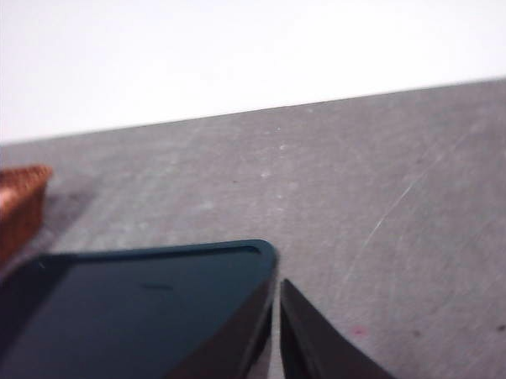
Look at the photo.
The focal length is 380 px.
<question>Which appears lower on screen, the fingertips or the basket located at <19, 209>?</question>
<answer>the fingertips</answer>
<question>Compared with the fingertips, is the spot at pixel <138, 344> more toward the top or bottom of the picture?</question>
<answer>bottom</answer>
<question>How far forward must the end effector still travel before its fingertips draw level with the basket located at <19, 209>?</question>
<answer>26.4 centimeters</answer>
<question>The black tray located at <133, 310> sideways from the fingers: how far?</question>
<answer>left 11.4 centimeters</answer>
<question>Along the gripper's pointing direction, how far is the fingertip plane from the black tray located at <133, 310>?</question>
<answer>15.0 centimeters</answer>
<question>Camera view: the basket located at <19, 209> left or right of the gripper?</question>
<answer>left</answer>
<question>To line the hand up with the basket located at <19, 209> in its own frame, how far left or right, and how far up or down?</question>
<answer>left 26.6 centimeters, down 8.2 centimeters</answer>
